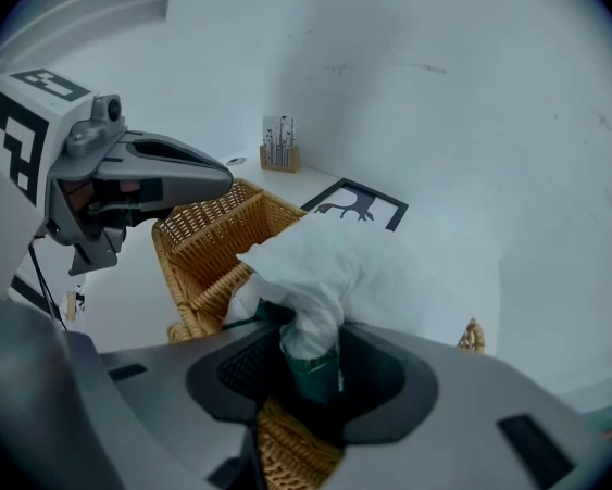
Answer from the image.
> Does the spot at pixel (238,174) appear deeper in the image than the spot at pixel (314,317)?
Yes.
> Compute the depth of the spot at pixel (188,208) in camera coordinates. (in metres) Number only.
0.177
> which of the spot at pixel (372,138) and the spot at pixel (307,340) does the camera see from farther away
spot at pixel (372,138)
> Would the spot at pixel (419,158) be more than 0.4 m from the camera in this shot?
No.
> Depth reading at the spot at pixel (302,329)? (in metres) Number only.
0.090
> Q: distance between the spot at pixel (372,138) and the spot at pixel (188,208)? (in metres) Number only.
0.315
